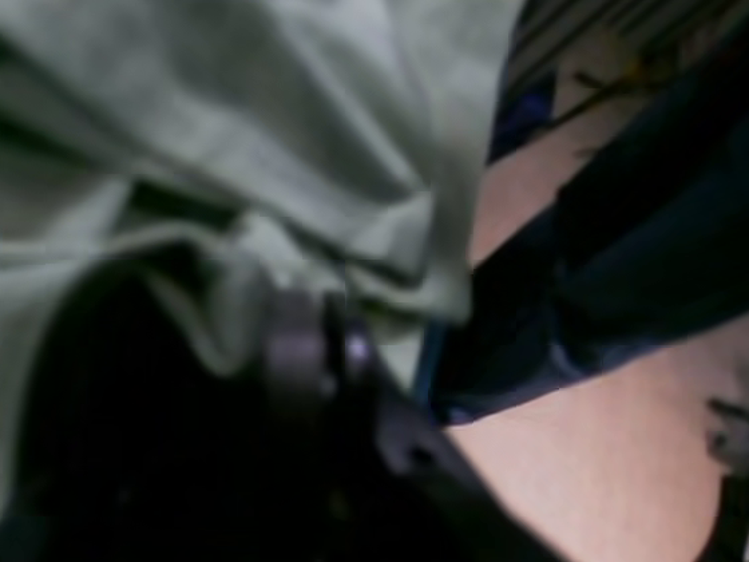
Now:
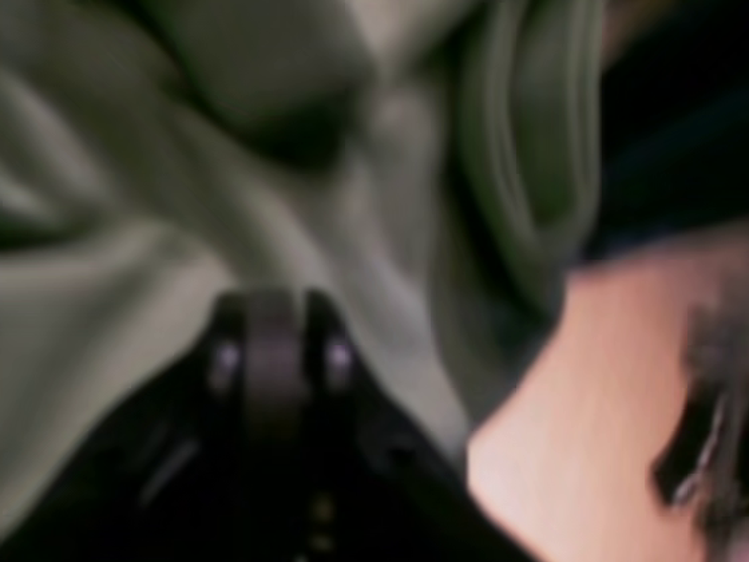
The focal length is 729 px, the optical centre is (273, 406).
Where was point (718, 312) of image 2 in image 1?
[739, 404]
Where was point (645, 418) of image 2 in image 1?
[680, 516]
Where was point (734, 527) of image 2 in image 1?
out of view
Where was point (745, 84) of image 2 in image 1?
[704, 207]
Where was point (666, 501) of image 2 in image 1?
out of view
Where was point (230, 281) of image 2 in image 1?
hidden
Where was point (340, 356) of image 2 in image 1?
on the gripper
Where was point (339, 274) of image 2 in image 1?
hidden
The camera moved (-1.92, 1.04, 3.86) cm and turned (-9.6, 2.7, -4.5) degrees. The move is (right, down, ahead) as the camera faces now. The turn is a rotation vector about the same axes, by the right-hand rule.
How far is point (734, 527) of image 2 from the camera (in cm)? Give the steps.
In image 1: out of view, so can't triangulate
Estimated depth ≈ 161.6 cm
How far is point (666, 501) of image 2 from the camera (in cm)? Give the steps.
In image 1: out of view, so can't triangulate
Estimated depth ≈ 157.2 cm
